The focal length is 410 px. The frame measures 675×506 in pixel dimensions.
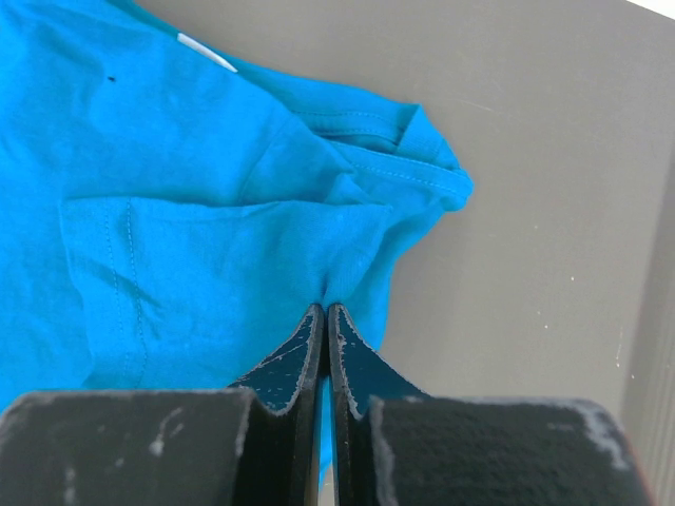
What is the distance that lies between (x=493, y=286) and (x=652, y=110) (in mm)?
133

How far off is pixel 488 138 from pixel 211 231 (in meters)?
0.137

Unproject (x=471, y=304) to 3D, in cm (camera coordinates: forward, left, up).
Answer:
(20.2, -6.6, -2.3)

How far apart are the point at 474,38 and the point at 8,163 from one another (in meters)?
0.209

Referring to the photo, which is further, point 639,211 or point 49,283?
point 639,211

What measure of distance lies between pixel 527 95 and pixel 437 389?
5.99 inches

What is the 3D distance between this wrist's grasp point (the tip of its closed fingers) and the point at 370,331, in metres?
0.042

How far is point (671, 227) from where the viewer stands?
0.226 meters

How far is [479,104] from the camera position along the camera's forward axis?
198 millimetres

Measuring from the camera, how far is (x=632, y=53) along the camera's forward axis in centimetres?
21.5

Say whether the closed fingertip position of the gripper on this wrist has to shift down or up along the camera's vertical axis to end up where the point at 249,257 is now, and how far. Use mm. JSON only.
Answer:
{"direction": "up", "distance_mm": 20}

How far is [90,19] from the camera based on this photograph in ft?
0.523

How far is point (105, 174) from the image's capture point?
16.5cm

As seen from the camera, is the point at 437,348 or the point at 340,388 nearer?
the point at 340,388

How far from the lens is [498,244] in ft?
0.668

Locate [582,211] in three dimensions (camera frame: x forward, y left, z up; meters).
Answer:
(0.214, -0.128, 0.024)

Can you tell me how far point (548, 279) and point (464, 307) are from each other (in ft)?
0.162

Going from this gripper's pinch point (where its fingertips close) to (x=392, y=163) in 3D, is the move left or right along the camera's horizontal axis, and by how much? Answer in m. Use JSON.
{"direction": "right", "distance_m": 0.028}

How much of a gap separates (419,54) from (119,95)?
0.131 metres

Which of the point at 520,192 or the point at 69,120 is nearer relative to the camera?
the point at 69,120

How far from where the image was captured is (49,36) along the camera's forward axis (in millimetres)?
159

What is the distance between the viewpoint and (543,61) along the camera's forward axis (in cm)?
20.5

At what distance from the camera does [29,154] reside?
0.161 metres

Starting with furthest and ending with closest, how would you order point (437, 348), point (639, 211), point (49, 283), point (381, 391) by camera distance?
1. point (639, 211)
2. point (437, 348)
3. point (49, 283)
4. point (381, 391)

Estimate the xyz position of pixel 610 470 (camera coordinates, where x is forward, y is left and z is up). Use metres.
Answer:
(0.030, -0.020, -0.016)

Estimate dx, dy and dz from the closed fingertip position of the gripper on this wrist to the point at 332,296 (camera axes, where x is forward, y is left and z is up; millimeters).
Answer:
(11, -2, 5)

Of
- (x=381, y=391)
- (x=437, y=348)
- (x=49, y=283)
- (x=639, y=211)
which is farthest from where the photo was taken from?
(x=639, y=211)
